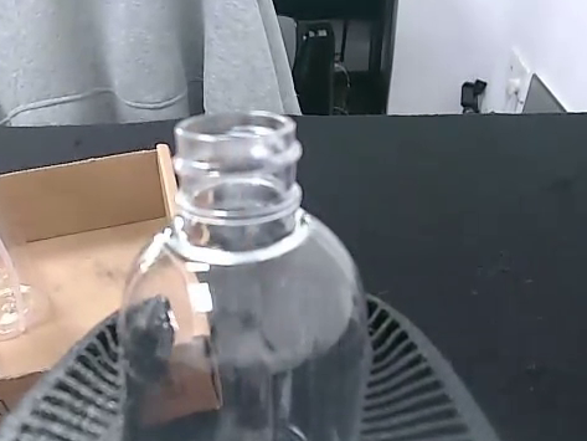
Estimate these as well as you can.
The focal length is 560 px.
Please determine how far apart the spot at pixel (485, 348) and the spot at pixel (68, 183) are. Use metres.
Approx. 0.235m.
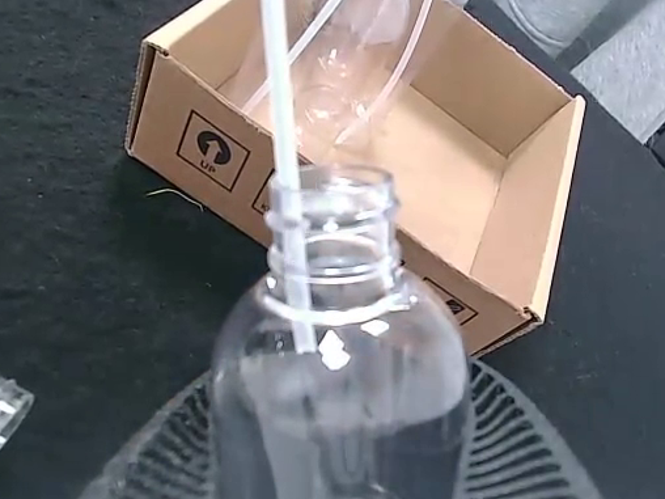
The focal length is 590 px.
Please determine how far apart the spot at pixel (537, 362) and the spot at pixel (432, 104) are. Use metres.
Approx. 0.144m.
